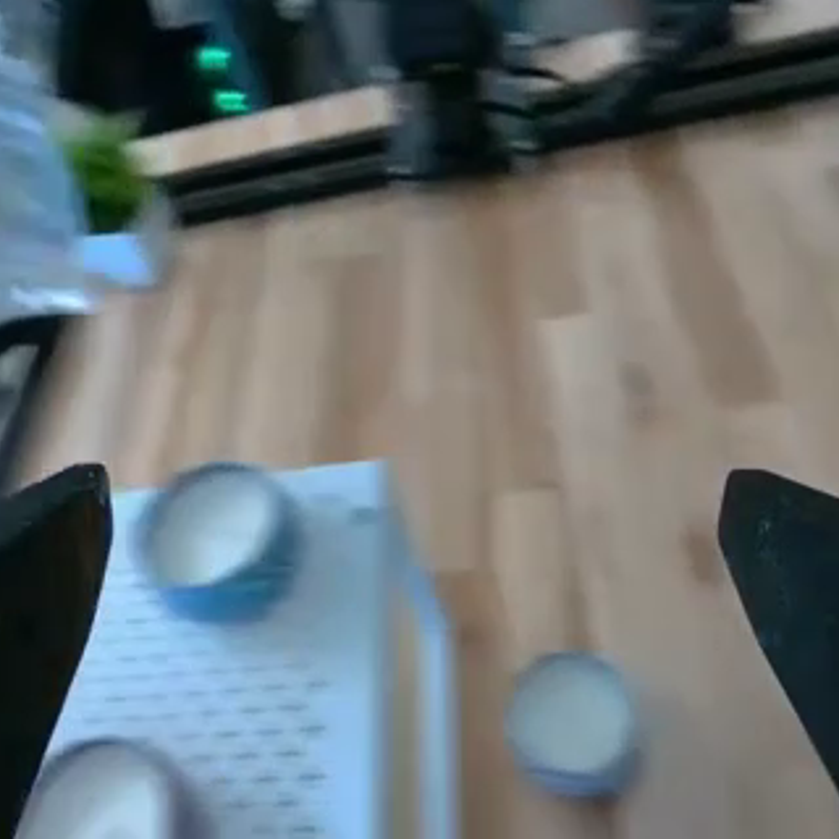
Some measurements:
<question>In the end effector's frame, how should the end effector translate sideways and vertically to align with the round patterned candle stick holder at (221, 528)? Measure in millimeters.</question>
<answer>left by 56 / down by 109</answer>
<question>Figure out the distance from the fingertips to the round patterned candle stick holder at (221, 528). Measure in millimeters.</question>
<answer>222</answer>
